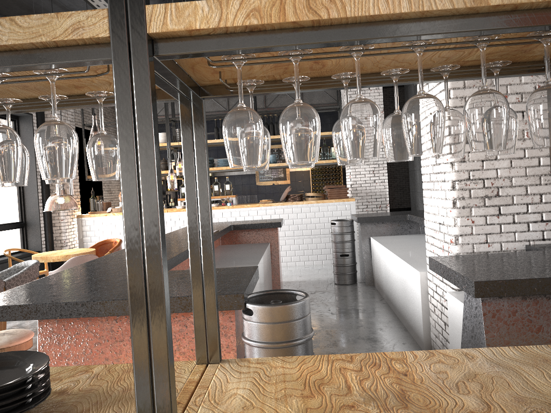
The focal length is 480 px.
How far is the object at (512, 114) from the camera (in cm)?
140.9
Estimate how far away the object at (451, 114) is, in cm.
141.7
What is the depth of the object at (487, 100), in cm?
113.1
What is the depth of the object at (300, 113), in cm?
115.4
